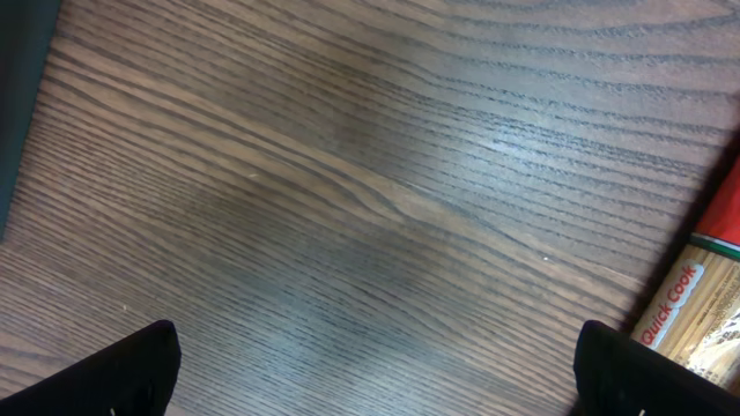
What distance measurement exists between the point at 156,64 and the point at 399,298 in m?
0.163

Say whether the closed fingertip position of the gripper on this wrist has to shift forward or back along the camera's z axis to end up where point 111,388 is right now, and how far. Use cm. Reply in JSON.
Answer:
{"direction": "back", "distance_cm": 2.4}

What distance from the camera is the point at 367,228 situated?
18.3cm

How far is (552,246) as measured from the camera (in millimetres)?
178

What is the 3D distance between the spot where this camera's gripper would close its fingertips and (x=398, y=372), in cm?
11.1

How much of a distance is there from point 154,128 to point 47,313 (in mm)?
121

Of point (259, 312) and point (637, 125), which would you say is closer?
point (637, 125)

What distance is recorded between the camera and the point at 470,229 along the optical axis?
0.179 metres

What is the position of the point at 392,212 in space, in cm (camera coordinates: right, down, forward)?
(1.0, 0.2, 18.1)

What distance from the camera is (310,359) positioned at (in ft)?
0.641

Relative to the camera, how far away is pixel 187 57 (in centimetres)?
17.6

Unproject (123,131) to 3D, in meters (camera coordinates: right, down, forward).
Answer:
(-0.123, -0.038, 0.184)

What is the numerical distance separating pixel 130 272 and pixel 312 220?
4.03 inches

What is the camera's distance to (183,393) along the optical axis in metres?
0.204

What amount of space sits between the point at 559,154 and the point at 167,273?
202mm

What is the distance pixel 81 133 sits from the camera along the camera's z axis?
0.186m

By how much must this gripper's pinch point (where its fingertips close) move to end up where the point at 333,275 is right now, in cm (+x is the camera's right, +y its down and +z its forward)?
(-1.8, 0.0, 9.2)

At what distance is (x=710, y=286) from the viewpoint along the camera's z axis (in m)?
0.152

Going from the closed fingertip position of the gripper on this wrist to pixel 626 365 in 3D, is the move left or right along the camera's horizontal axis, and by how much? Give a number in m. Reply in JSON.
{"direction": "right", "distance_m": 0.050}

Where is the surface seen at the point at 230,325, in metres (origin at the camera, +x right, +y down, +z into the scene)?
(-0.074, 0.061, 0.196)

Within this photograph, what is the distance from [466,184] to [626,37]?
3.65 inches

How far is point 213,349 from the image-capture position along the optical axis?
7.82 inches

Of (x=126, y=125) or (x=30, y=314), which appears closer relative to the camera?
(x=126, y=125)

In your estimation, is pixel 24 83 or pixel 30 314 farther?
pixel 30 314

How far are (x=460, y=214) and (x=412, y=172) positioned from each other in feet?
0.100
